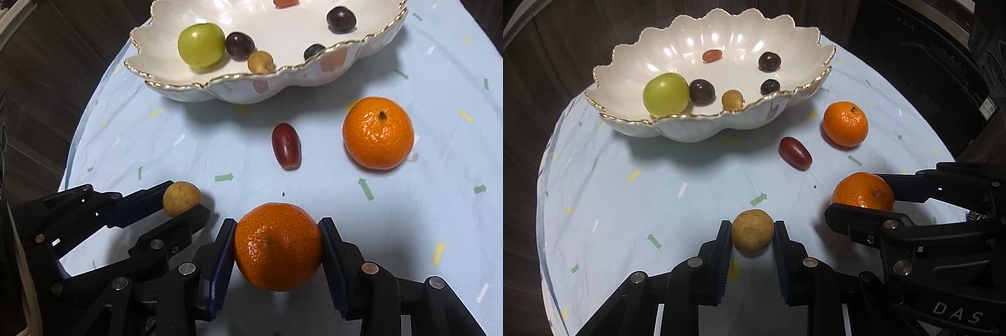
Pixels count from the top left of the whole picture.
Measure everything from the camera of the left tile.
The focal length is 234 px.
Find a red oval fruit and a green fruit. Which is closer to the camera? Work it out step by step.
Red oval fruit: at (285, 145), depth ≈ 15.6 cm
Green fruit: at (201, 45), depth ≈ 18.7 cm
Comparison: 15.6 < 18.7
Closer: red oval fruit
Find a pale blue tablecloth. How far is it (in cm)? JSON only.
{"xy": [444, 205], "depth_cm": 12.3}
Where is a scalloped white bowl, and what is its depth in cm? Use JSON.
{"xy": [312, 74], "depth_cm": 13.2}
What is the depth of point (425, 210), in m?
0.126
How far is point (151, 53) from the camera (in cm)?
19.6
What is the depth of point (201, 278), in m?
0.074
